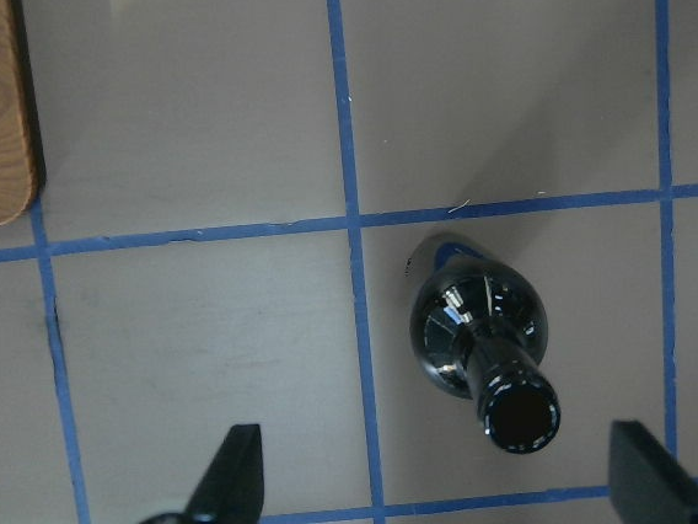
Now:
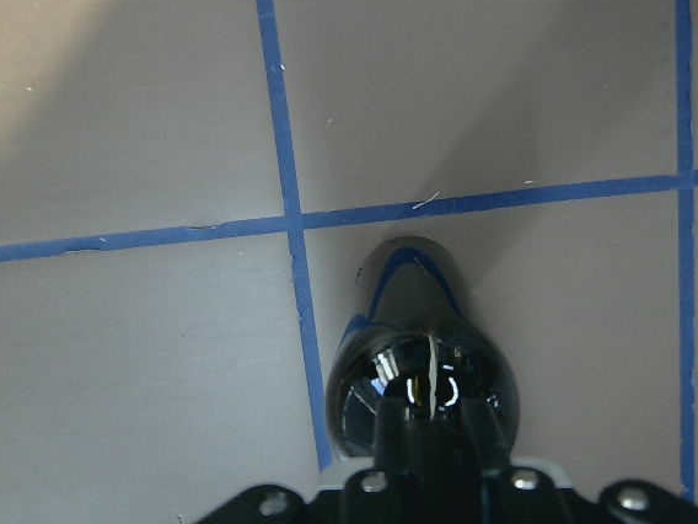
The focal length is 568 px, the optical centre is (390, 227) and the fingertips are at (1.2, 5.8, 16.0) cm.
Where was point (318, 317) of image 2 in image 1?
[370, 300]
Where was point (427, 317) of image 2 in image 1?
[479, 266]
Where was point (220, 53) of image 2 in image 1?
[301, 87]
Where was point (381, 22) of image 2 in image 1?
[429, 65]
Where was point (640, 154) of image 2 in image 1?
[630, 172]
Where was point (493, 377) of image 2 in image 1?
[531, 308]
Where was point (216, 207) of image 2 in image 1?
[292, 208]
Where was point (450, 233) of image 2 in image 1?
[480, 232]
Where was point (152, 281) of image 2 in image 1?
[237, 267]
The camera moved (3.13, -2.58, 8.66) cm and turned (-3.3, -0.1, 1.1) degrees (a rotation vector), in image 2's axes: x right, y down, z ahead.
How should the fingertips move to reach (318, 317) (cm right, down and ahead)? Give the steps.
Match in image 1: (370, 300)
Lens distortion: small
With the camera's turn undone = (370, 300) rotated by (3.3, 0.1, -1.1) degrees = (372, 267)
Shift in x = 372 - 318 = 54 px
Pixels from centre = 372 - 390 = -18 px
Depth = (focal length * move right - pixels from centre * move ahead) / shift = (568 * 3.13 - (-18) * 8.66) / 54 = (1777.84 - (-155.88)) / 54 = 1933.72 / 54 = 35.8 cm
Right of the camera = (x - centre x) * depth / focal length = (318 - 390) * 35.8 / 568 = -4.5 cm
Down from the camera = (y - centre y) * depth / focal length = (317 - 227) * 35.8 / 568 = 5.7 cm
From the fingertips = (right, down, depth) - fingertips = (-4.5, 5.7, 35.8) - (1.2, 5.8, 16.0) = (-5.7, -0.1, 19.8) cm
Would the fingertips close on that exact spot? no
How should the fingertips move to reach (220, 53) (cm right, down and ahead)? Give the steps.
Match in image 1: (301, 87)
Lens distortion: small
With the camera's turn undone = (301, 87) rotated by (3.3, 0.1, -1.1) degrees = (298, 54)
Shift in x = 298 - 220 = 78 px
Pixels from centre = 298 - 390 = -92 px
Depth = (focal length * move right - pixels from centre * move ahead) / shift = (568 * 3.13 - (-92) * 8.66) / 78 = (1777.84 - (-796.72)) / 78 = 2574.56 / 78 = 33.0 cm
Right of the camera = (x - centre x) * depth / focal length = (220 - 390) * 33.0 / 568 = -9.9 cm
Down from the camera = (y - centre y) * depth / focal length = (53 - 227) * 33.0 / 568 = -10.1 cm
From the fingertips = (right, down, depth) - fingertips = (-9.9, -10.1, 33.0) - (1.2, 5.8, 16.0) = (-11.1, -15.9, 17.0) cm
Would the fingertips close on that exact spot? no
